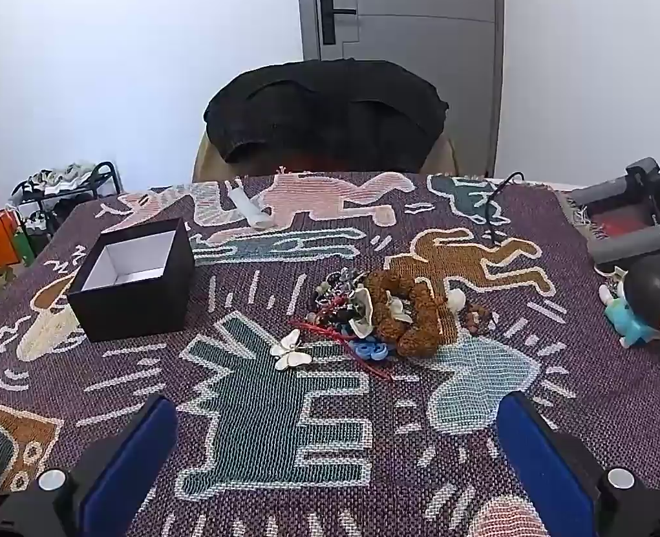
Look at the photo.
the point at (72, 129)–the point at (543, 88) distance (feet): 7.2
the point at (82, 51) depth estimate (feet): 4.8
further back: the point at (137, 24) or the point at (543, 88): point at (137, 24)
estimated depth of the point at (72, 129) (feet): 5.6
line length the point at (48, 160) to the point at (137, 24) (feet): 3.1
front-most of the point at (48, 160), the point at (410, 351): point at (410, 351)
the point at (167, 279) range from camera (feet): 1.1
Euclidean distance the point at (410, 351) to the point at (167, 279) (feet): 0.7
